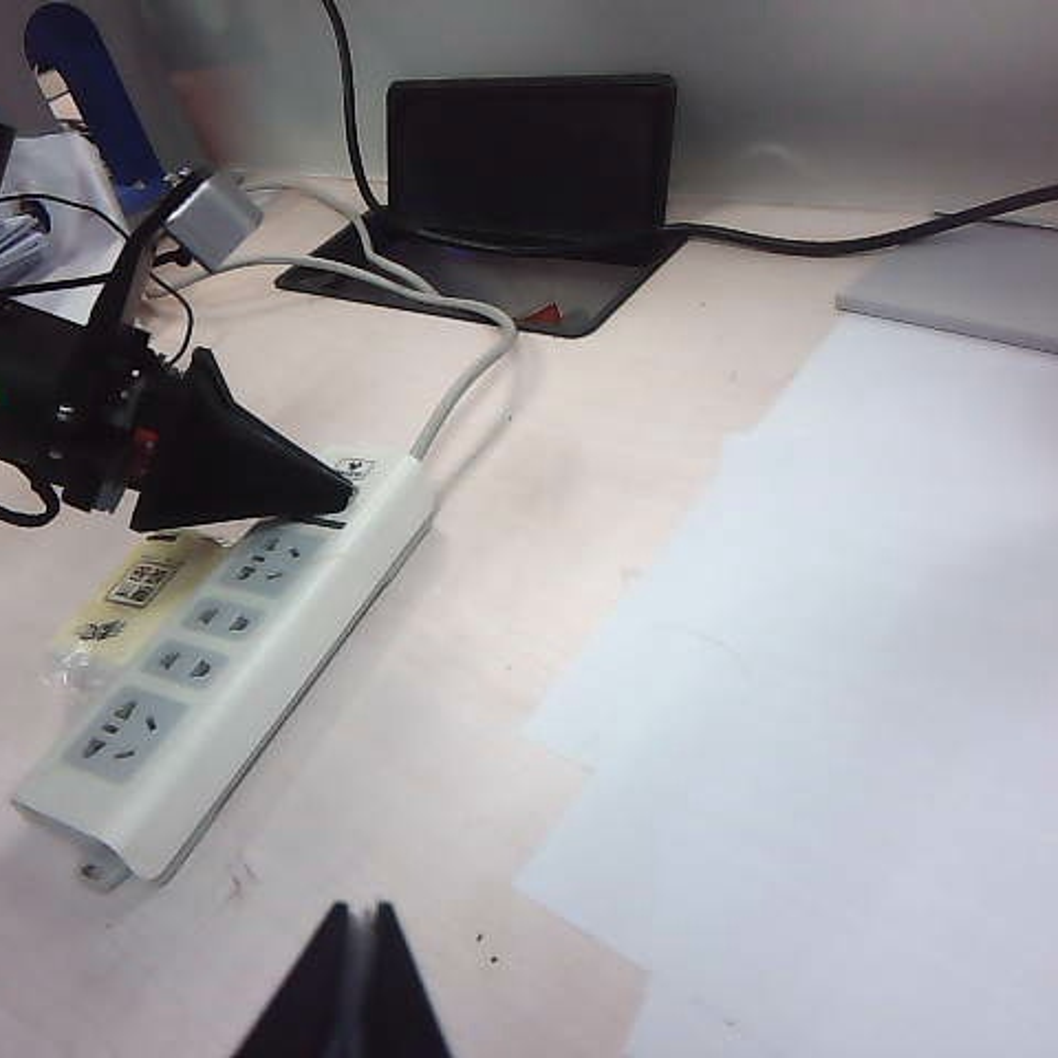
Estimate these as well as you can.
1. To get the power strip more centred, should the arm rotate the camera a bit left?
yes
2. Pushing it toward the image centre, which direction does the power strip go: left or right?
right
